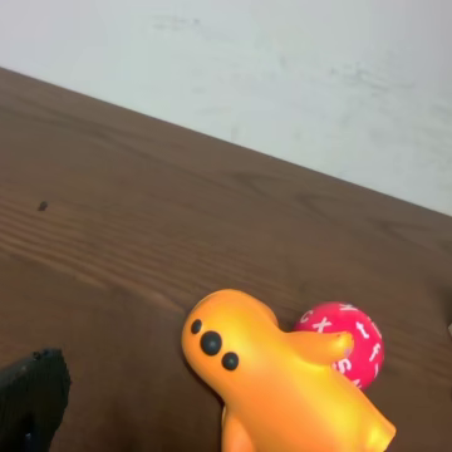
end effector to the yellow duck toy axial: 8.1 cm
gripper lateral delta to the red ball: right by 5.4 cm
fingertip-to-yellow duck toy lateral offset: right by 2.3 cm
